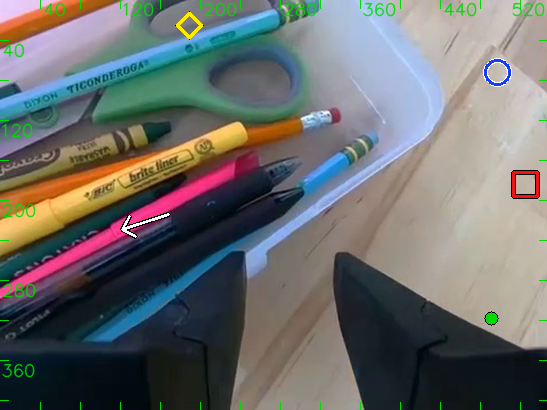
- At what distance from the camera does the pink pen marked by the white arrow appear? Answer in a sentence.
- Measured from the camera, the pink pen marked by the white arrow is 119mm away.
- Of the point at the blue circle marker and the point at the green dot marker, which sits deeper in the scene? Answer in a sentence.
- In this photo, of the point at the blue circle marker and the point at the green dot marker, the more distant one is the point at the blue circle marker.
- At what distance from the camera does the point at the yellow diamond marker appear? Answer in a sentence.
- Looking through the camera, the point at the yellow diamond marker is about 167mm away.
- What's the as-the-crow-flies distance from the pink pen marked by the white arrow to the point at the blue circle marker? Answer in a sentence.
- The estimated distance from the point at the blue circle marker to the pink pen marked by the white arrow is 206mm.
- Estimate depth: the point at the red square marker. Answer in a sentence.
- The distance from the camera to the point at the red square marker is 192mm.
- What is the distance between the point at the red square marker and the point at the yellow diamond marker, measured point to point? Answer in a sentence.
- The point at the yellow diamond marker lies at a distance from the point at the red square marker of about 184mm.
